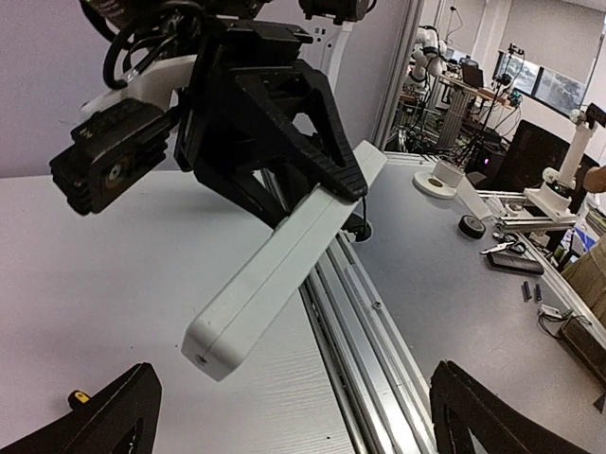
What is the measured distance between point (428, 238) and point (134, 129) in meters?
0.585

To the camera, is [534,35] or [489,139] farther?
[534,35]

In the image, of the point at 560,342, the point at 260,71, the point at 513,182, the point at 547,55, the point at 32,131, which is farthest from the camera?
the point at 547,55

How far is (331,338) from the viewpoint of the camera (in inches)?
15.52

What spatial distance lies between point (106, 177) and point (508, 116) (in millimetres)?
3884

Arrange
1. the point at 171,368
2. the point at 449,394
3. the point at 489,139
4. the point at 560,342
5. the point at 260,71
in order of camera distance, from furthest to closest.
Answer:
the point at 489,139
the point at 560,342
the point at 171,368
the point at 260,71
the point at 449,394

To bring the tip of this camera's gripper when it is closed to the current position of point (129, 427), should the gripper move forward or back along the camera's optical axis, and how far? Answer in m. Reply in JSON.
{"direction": "back", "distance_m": 0.020}

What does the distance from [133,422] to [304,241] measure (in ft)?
0.285

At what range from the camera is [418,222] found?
636mm

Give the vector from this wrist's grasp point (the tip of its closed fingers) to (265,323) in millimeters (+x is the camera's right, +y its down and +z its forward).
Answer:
(-8, -21, 2)

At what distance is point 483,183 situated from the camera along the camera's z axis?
1.532 meters

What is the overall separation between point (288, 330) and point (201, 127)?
309 mm

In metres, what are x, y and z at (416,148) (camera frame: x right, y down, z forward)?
(1.089, -0.655, 2.701)

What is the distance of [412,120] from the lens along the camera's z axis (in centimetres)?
281.0

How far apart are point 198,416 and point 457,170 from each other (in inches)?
31.74

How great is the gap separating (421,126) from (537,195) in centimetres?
240.8

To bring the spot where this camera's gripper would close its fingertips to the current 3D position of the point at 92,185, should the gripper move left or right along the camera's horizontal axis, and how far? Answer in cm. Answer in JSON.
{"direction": "left", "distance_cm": 8.0}

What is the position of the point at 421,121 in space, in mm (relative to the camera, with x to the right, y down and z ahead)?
(1251, -978, 2901)

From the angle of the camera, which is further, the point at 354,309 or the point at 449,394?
the point at 354,309

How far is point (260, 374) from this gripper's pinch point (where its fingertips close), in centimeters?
28.3

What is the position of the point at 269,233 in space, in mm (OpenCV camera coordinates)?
(-43, 20, 554)

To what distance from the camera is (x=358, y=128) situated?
786 millimetres

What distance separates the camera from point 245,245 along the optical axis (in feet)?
1.708

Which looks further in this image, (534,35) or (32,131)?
(534,35)

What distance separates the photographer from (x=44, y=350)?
295mm

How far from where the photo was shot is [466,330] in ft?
1.379

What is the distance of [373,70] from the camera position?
0.692 meters
